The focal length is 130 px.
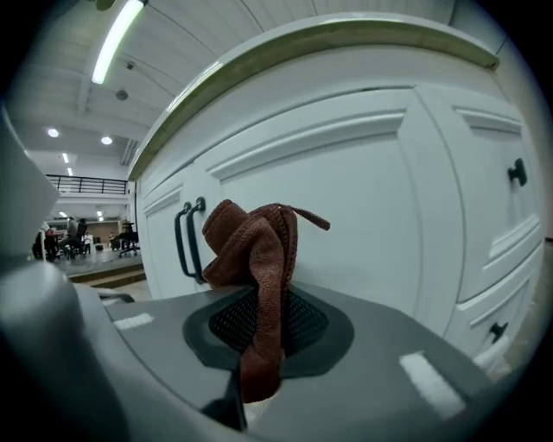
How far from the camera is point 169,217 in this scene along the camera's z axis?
207 millimetres

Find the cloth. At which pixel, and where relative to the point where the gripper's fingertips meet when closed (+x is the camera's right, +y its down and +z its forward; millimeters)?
(251, 247), offset (-9, -33, -23)

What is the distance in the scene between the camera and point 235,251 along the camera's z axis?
84 mm

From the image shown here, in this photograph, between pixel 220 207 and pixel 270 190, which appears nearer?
pixel 220 207

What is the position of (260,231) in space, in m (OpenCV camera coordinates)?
(-0.010, 0.010, 0.082)

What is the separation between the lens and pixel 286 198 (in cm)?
11.9

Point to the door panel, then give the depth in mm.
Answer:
[362,215], 93 mm

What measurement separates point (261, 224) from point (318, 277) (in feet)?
0.239

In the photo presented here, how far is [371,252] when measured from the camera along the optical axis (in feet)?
0.296

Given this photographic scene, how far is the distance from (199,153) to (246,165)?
0.093 m

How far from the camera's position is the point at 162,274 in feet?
0.767

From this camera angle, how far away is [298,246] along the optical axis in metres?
0.114

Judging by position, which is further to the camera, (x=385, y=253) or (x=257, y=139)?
(x=257, y=139)

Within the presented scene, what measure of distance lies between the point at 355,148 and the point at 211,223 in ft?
0.432

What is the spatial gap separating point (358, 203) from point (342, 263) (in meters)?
0.052

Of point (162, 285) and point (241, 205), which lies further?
point (162, 285)

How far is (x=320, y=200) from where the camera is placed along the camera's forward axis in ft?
0.349

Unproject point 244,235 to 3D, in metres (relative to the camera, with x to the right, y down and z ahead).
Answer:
(-0.021, 0.012, 0.082)

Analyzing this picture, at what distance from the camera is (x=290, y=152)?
11.4 cm
